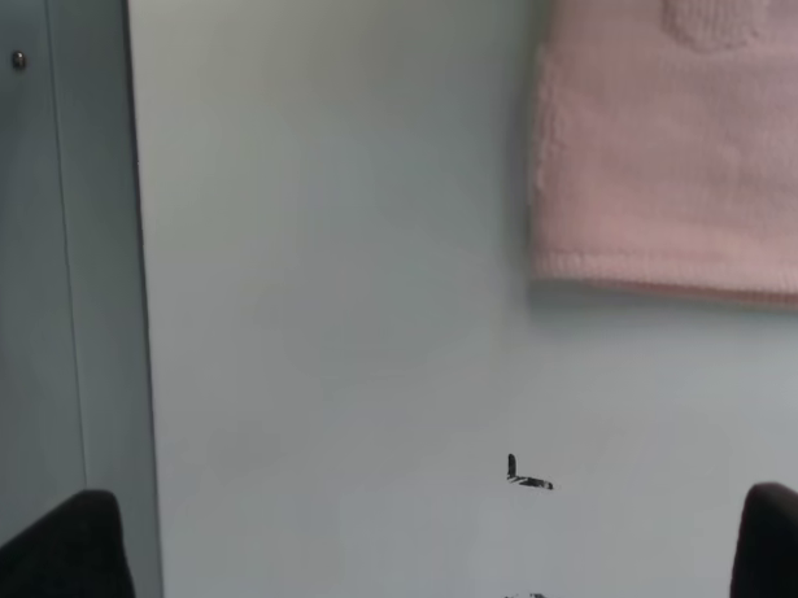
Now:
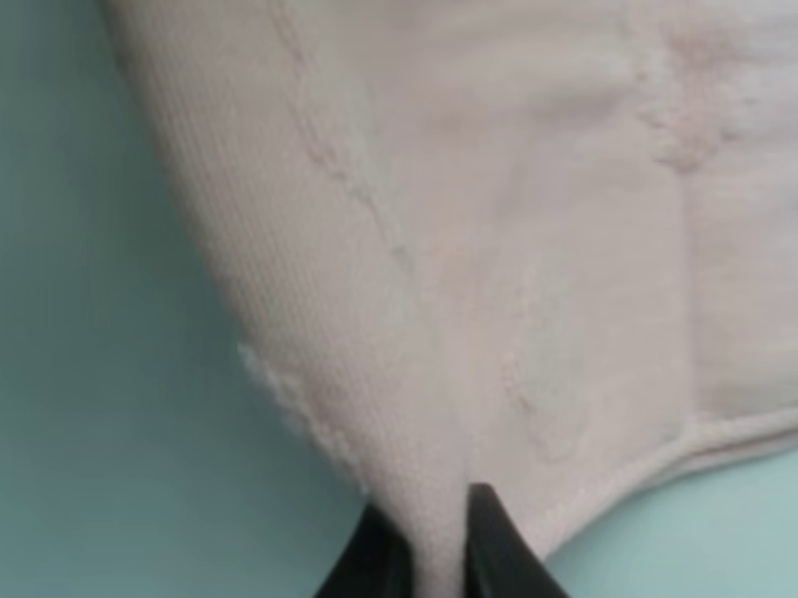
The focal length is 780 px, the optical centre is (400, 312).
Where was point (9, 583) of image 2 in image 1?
[418, 294]
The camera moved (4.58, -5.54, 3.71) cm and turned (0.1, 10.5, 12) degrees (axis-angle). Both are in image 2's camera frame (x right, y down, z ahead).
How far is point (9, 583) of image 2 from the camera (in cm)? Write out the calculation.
Same point in image 1: (418, 294)
Lens distortion: small
With the camera's turn undone = (418, 294) rotated by (-0.1, -10.5, -12) degrees = (271, 307)
Disparity in y = 307 − 583 = -276 px
Pixels from centre = 307 − 312 = -5 px
Depth = (focal length × move down − pixels from centre × move ahead) / disparity = (780 × (-5.54) − (-5) × 3.71) / (-276) = (-4321.2 − (-18.55)) / (-276) = -4302.65 / (-276) = 15.6 cm
